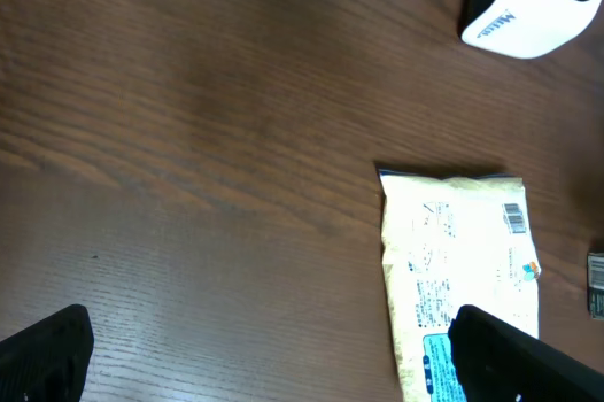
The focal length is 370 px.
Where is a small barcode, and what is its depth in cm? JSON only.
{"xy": [513, 213], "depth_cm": 29.8}
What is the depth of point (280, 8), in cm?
30.9
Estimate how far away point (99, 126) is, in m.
0.280
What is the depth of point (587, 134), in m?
0.373
